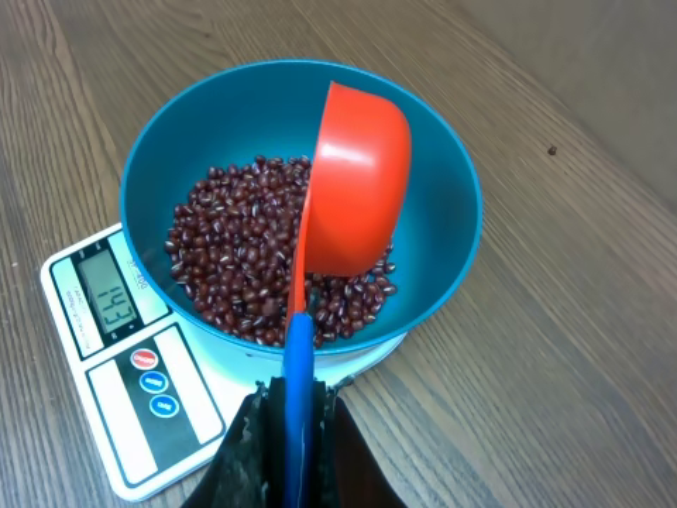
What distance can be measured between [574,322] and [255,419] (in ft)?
0.974

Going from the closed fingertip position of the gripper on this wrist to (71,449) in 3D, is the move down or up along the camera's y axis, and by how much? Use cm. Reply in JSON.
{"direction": "down", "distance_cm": 7.1}

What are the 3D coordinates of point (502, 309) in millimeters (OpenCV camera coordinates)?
(110, 37, 315)

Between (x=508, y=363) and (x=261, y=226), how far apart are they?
178 mm

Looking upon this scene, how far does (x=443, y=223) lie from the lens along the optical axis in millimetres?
247

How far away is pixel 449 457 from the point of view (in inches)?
10.36

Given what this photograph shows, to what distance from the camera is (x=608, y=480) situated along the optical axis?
0.887ft

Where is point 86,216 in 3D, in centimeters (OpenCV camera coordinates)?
(-17.4, -2.6, 30.5)

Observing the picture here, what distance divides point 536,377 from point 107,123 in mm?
358

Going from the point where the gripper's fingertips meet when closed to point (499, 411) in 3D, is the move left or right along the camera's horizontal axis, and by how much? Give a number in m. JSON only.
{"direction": "right", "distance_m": 0.103}

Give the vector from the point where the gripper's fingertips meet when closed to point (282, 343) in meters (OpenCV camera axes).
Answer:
(-0.021, 0.010, 0.131)

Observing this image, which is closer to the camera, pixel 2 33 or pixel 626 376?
pixel 626 376

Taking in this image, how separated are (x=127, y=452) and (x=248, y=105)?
19.9 centimetres

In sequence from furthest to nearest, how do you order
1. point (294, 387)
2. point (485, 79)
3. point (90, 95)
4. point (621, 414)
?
point (485, 79)
point (90, 95)
point (621, 414)
point (294, 387)

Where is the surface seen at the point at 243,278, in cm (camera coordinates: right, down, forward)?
(-4.9, 1.3, 23.4)

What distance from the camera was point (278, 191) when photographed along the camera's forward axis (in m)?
0.272

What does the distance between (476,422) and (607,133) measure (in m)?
0.284

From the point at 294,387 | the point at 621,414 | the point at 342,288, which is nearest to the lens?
the point at 294,387

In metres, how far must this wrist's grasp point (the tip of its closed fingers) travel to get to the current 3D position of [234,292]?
0.143

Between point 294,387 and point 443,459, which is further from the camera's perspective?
point 443,459

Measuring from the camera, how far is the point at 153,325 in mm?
256

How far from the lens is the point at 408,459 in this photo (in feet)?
0.851

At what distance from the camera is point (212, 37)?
41.2 centimetres

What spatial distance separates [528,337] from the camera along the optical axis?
1.008 ft

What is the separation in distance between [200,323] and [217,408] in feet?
0.275

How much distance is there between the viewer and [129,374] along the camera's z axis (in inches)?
9.58

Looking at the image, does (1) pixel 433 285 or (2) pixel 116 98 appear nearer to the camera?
(1) pixel 433 285
